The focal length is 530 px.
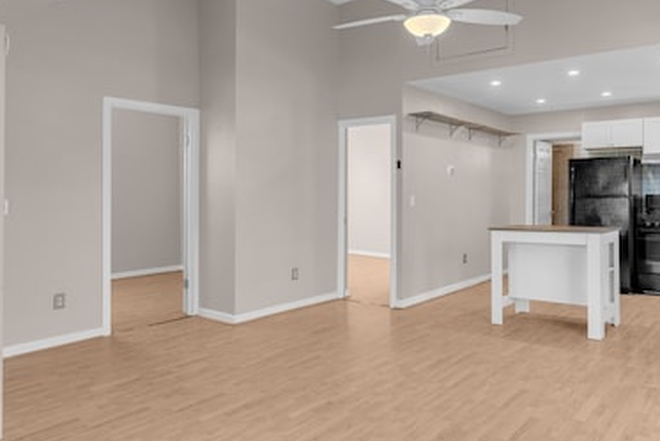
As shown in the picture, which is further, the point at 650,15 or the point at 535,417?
the point at 650,15

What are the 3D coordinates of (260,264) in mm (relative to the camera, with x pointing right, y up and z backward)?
(-651, -426, -5423)

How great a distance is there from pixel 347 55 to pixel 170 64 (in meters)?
1.92

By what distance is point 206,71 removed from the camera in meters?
5.47

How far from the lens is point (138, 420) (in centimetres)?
313

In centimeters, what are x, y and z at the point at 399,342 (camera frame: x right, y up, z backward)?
(59, -100, -440)

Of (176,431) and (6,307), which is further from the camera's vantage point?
(6,307)

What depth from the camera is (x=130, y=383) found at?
3.74 m

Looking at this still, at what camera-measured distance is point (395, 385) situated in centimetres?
345

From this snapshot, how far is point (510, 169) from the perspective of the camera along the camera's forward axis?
25.2 feet

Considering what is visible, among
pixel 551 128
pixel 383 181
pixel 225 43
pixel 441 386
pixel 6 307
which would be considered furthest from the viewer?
pixel 383 181

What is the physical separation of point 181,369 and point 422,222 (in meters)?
3.02

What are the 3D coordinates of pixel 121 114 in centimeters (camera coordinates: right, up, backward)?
(-298, 156, -813)

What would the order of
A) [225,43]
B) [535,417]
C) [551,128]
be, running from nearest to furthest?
1. [535,417]
2. [225,43]
3. [551,128]

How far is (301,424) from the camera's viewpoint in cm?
295

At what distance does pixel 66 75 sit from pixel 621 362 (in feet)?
16.0

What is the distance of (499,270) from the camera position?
4774 millimetres

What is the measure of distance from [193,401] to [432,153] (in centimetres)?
382

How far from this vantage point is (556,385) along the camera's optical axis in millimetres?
3282

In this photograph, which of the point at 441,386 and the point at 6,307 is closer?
the point at 441,386

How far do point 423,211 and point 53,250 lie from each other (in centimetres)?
353

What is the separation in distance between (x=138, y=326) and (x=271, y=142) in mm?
2123

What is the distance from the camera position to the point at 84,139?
476 centimetres
